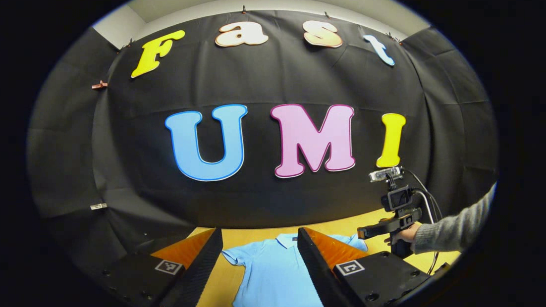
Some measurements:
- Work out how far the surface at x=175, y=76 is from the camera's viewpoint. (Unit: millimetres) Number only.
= 523
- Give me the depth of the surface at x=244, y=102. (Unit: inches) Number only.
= 22.5
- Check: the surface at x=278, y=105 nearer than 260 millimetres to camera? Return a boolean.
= False
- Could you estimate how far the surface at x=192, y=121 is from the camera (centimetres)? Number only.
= 54.6
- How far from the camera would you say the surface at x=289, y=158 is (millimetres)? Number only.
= 605
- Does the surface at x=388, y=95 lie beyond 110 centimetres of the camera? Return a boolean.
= False
